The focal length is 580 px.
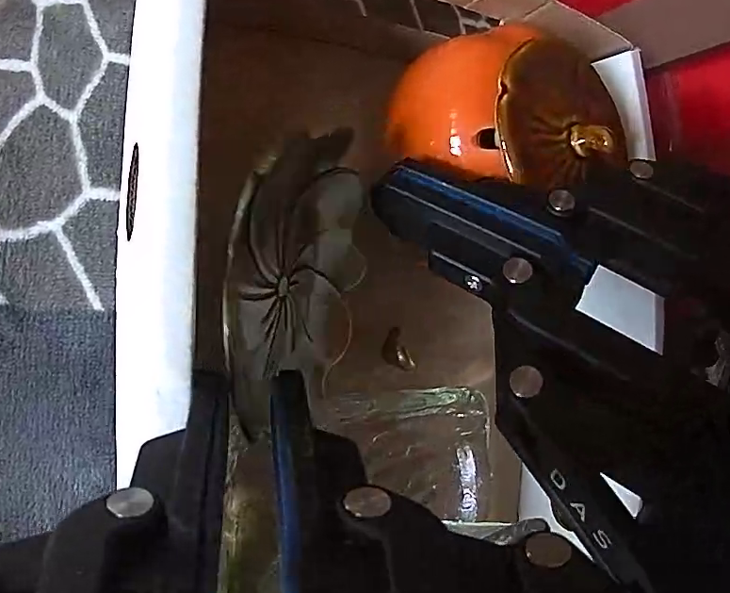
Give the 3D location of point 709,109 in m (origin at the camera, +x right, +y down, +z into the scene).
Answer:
(0.154, -0.074, 0.212)

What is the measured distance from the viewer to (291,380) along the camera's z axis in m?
0.11

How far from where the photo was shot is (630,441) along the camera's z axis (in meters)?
0.10

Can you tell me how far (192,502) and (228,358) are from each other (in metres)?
0.05

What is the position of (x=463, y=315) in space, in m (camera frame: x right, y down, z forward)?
(0.039, 0.008, 0.227)

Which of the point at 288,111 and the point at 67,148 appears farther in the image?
the point at 288,111

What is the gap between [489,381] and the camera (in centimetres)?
23.4

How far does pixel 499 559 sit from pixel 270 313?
79mm

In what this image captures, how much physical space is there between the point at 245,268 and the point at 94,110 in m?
0.08

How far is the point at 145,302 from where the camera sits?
0.11m

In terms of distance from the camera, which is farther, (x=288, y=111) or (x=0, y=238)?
(x=288, y=111)

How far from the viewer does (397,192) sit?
15.0 centimetres

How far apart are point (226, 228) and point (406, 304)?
2.85 inches

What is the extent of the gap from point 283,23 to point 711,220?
0.482 ft

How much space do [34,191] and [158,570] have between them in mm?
127

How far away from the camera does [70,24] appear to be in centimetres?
15.2

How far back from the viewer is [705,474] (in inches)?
3.66

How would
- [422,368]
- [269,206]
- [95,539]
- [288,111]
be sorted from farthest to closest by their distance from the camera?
1. [422,368]
2. [288,111]
3. [269,206]
4. [95,539]

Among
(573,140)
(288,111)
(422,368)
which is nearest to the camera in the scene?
(573,140)

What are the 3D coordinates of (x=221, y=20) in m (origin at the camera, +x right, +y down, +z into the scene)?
(-0.045, -0.092, 0.174)

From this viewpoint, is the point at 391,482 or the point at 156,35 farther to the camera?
the point at 391,482

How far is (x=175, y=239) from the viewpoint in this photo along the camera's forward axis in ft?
0.35

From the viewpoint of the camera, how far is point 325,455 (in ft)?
0.30
